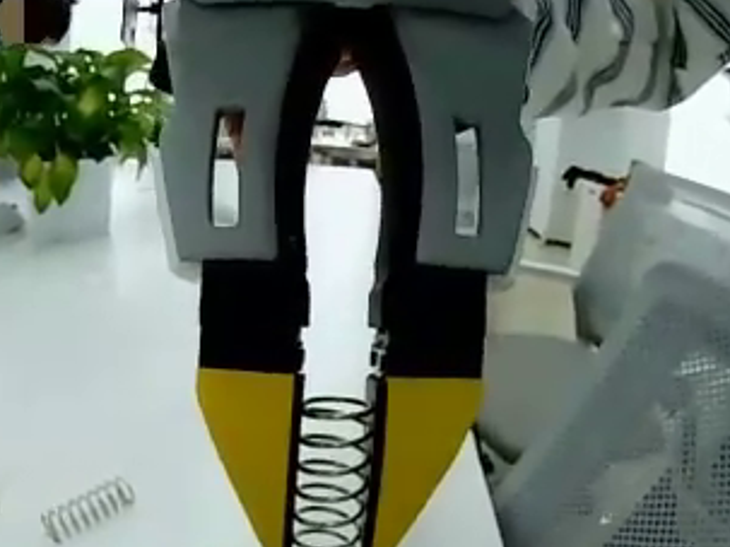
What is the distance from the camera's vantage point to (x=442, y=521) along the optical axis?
0.827ft

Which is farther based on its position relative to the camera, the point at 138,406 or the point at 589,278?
the point at 589,278

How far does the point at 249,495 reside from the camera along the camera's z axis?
0.320ft

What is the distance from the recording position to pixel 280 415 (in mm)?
98

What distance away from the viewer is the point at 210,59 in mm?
100

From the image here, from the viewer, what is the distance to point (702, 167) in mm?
3564

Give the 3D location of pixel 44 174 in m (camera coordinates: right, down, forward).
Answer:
(-0.444, -0.153, 0.608)

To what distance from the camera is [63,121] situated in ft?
2.005

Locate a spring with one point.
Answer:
(333, 500)

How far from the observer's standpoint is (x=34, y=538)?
0.620 ft

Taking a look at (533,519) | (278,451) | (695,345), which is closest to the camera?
(278,451)

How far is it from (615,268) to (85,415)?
1.144 meters

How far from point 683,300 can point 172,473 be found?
295 mm

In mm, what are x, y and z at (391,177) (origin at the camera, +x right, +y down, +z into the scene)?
(6, -21, 110)

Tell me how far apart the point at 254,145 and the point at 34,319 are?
45.1 centimetres

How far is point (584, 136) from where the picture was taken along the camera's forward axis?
4446mm

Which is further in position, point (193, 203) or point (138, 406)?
point (138, 406)

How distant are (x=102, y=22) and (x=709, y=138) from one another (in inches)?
246.60
